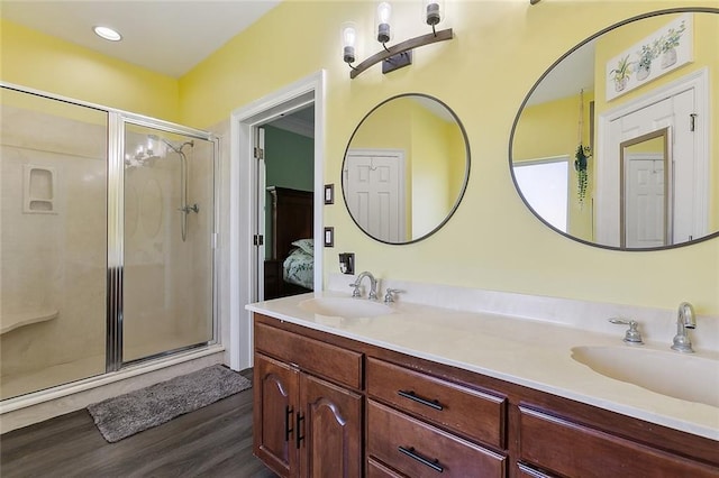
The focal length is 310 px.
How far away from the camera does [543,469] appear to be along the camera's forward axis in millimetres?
690

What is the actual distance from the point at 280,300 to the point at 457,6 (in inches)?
62.7

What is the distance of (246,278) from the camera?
257 centimetres

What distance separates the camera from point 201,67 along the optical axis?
2.94 m

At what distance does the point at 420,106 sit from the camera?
152cm

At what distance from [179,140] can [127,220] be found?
2.68 feet

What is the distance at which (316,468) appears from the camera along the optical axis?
3.80 feet

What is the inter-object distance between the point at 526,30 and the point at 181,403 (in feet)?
8.92

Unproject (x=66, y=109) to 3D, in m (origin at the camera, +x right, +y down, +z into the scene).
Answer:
(-2.28, -1.01, 2.45)

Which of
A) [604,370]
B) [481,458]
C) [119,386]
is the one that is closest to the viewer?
[481,458]

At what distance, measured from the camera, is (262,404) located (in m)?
1.42

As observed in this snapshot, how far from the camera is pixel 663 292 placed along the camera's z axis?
961mm

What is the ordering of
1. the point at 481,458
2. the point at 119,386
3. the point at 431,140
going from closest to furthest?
the point at 481,458, the point at 431,140, the point at 119,386

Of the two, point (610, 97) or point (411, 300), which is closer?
point (610, 97)

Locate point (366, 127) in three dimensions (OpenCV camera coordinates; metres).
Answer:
(0.04, -0.61, 1.72)

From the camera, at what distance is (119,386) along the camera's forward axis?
85.0 inches

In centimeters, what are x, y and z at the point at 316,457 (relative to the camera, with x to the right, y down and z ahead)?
(-16, 81, 116)

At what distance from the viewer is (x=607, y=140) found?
3.52 feet

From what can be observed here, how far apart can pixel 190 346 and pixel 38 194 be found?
163 centimetres

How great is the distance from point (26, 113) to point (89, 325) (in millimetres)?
1664

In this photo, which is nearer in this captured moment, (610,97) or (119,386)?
(610,97)

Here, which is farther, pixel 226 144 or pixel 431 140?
pixel 226 144

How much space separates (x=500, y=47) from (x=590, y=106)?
1.39ft
